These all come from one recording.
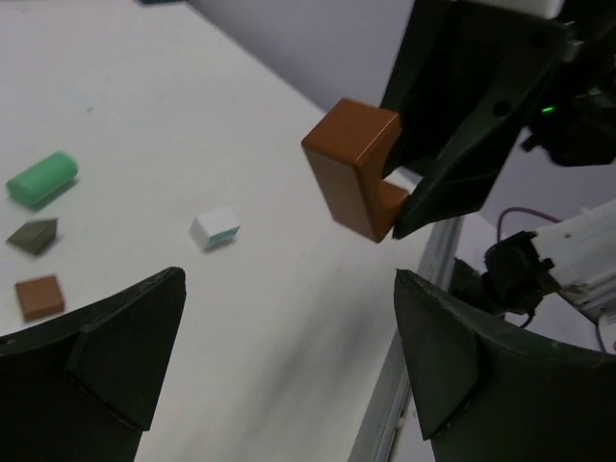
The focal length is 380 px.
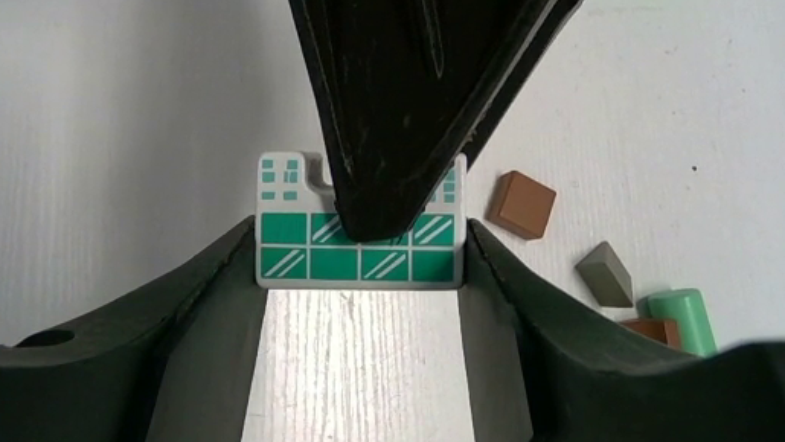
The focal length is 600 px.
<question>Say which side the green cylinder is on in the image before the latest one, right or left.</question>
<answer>left</answer>
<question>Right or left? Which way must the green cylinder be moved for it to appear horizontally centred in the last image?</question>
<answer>left</answer>
